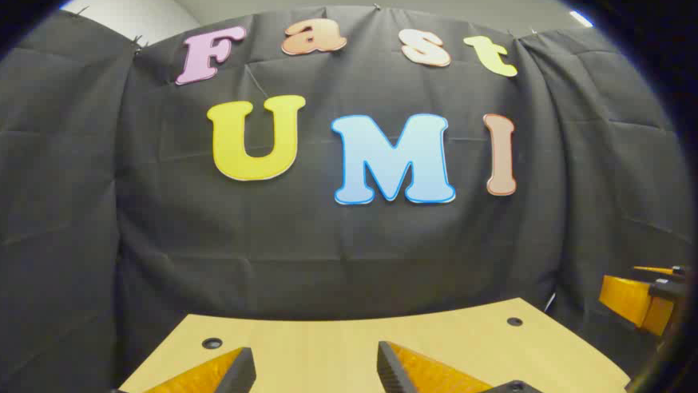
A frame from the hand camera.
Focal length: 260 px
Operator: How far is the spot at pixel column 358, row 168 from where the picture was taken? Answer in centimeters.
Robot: Depth: 76.7 cm.
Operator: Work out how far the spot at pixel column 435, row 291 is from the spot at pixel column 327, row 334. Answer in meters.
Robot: Estimated: 0.392 m.
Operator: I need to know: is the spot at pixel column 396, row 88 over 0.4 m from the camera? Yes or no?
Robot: yes
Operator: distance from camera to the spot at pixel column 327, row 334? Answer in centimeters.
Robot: I'd estimate 54.3 cm.
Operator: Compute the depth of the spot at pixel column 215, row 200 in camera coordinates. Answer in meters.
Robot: It's 0.754 m away.
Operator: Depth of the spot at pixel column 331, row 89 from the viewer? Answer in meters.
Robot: About 0.784 m from the camera.
